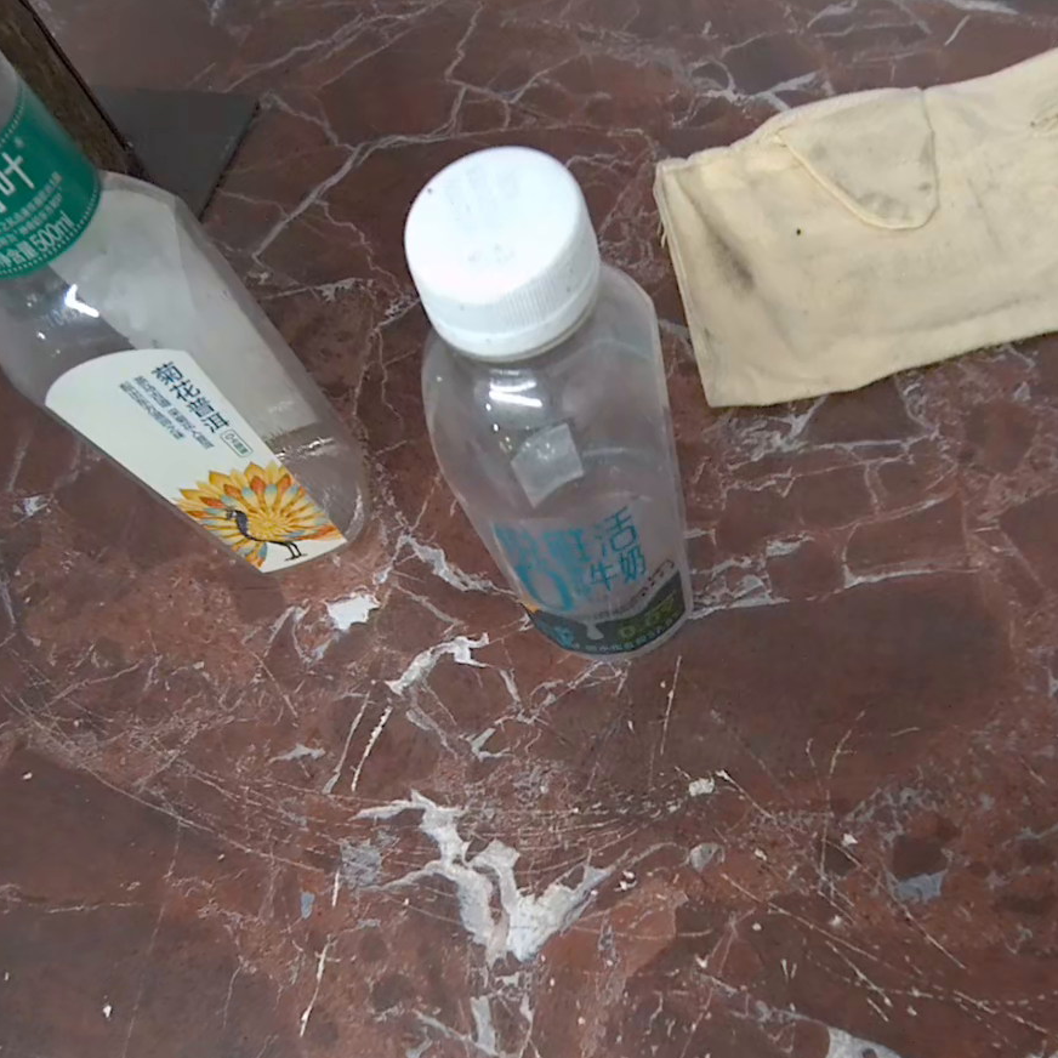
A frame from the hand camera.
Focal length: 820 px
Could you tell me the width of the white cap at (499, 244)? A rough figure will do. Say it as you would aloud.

four centimetres

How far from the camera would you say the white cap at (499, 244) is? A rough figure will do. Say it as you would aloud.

seventeen centimetres

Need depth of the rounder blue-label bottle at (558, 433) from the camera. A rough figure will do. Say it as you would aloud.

twenty centimetres

